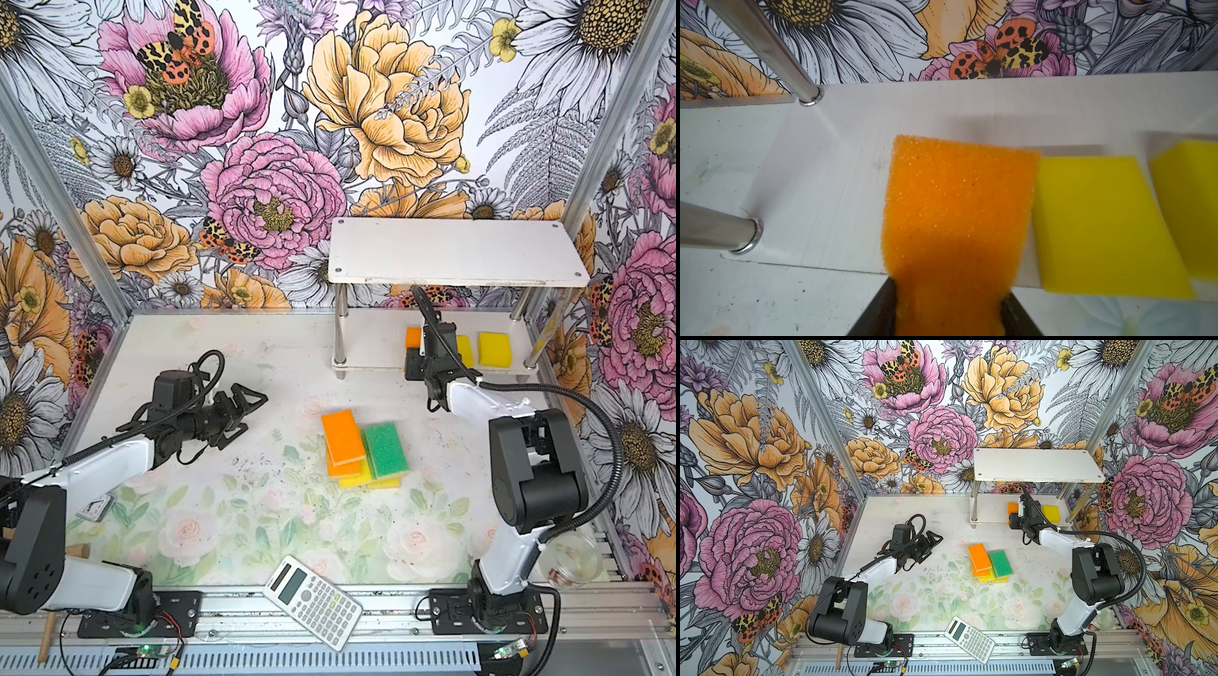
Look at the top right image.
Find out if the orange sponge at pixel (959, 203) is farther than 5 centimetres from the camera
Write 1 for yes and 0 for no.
1
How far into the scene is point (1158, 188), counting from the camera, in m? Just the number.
0.150
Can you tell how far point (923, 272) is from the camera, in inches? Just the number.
3.2
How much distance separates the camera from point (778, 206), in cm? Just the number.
18.0
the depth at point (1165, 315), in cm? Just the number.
17.3
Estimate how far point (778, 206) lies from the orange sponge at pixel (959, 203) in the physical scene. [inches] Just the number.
7.6
